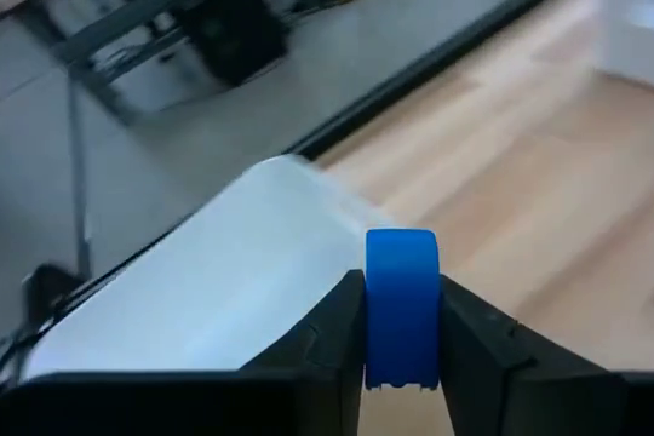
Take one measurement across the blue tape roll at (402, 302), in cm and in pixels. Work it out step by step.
True size ≈ 3.7 cm
Edge pixels: (402, 229), (402, 385)
Size in pixels = 385 - 229 = 156 px
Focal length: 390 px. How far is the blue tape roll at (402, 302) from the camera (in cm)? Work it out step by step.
Depth = focal length × true size / size in pixels = 390 × 3.7 / 156 = 9.2 cm
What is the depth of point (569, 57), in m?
0.381
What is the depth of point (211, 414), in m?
0.036
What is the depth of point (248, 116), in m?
2.121
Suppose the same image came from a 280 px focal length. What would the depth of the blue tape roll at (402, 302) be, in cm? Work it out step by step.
Depth = focal length × true size / size in pixels = 280 × 3.7 / 156 = 6.6 cm
